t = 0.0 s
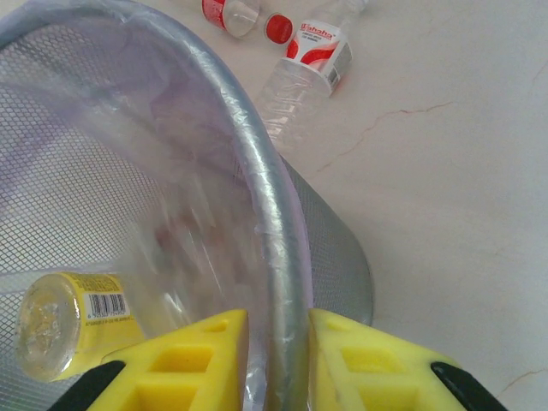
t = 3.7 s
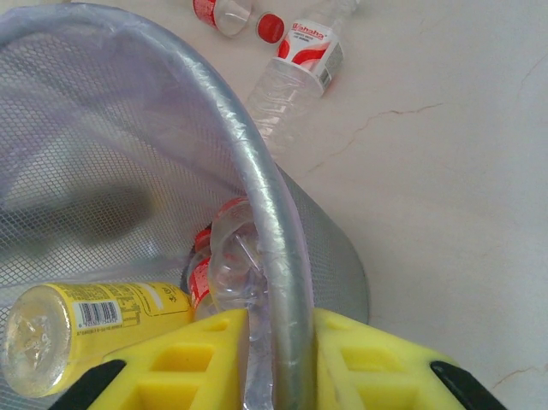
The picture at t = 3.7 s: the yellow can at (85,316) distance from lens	205 millimetres
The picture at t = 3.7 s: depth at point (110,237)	279 millimetres
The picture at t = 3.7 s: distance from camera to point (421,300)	308 millimetres
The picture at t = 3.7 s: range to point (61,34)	140 millimetres
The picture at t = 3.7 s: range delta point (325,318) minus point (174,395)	24 millimetres
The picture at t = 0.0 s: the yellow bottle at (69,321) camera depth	202 millimetres
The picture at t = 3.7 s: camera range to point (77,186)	243 millimetres
